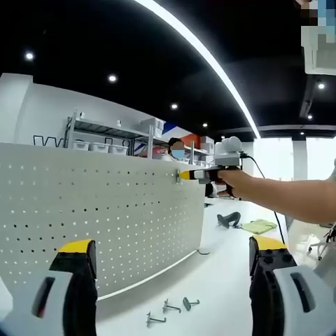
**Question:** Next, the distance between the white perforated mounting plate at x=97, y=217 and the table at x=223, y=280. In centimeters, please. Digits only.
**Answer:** 41.7

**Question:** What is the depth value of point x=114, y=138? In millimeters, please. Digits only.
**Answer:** 2873

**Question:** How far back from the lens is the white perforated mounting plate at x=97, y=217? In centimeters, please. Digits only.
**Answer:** 26.7

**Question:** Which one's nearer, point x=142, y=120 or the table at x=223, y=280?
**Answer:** table at x=223, y=280

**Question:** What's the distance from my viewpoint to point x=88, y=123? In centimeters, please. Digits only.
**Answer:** 191.0

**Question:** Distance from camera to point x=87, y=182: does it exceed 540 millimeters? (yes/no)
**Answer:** No

